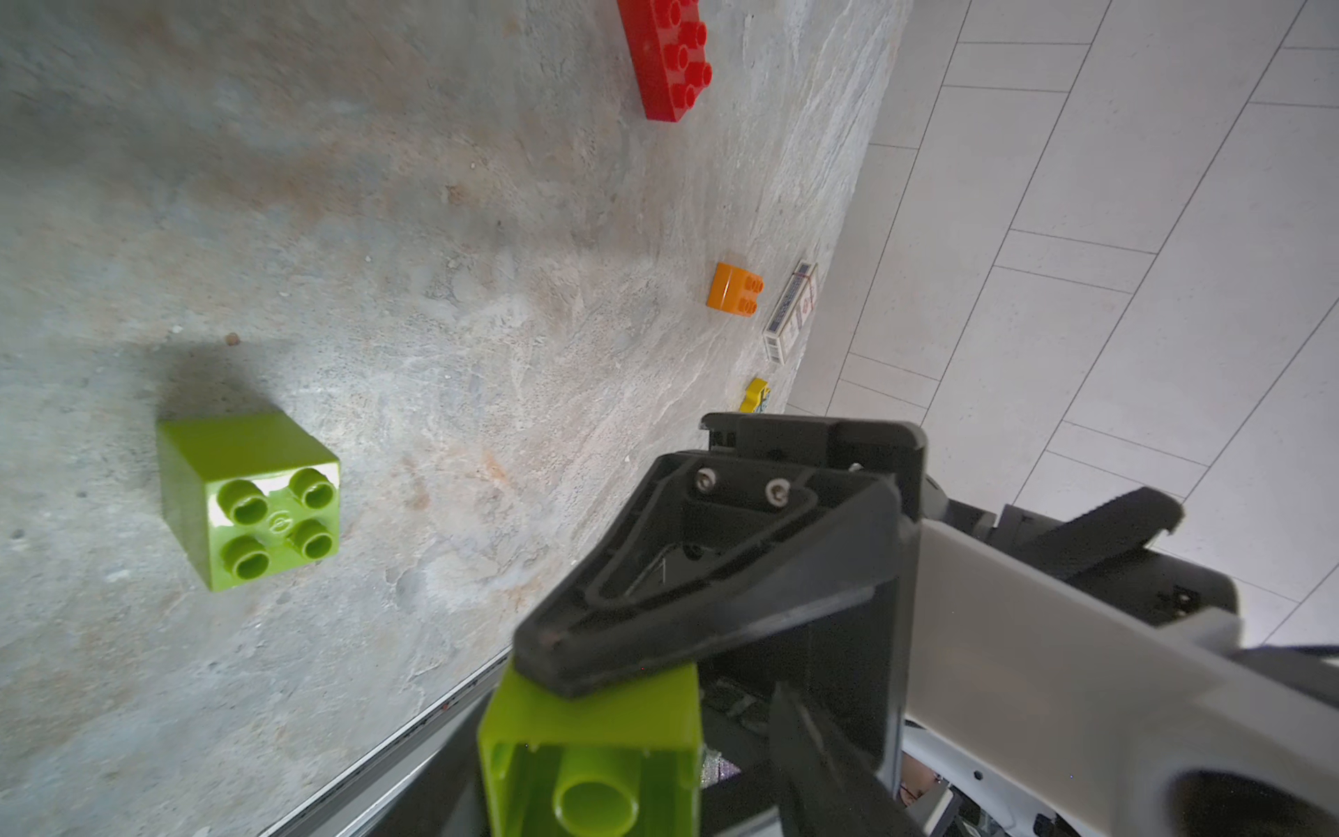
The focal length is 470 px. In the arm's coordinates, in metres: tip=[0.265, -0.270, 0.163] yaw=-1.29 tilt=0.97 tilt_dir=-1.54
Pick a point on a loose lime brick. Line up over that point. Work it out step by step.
Loose lime brick: pixel (250, 499)
Spot straight below the gripper: (304, 435)
Offset right in the picture ≈ -0.025 m
Offset up in the picture ≈ 0.012 m (measured in the arm's xy plane; from this camera angle, the point appears below the landing spot)
Picture right, in the arm's axes = (cos(yaw), sin(yaw)) = (cos(-1.29), sin(-1.29)) = (0.277, -0.961)
Picture up, in the arm's axes = (-sin(yaw), cos(yaw)) = (0.961, 0.277)
Move = offset right × picture right + offset up × picture up = -0.025 × (0.277, -0.961) + 0.012 × (0.961, 0.277) = (0.005, 0.027) m
Goal = tip + move = (0.265, -0.270) + (0.005, 0.027) = (0.270, -0.243) m
Length of the move = √(0.005² + 0.027²) = 0.027 m
Lined up before moving (within 0.02 m)? 0.027 ≥ 0.02, so no
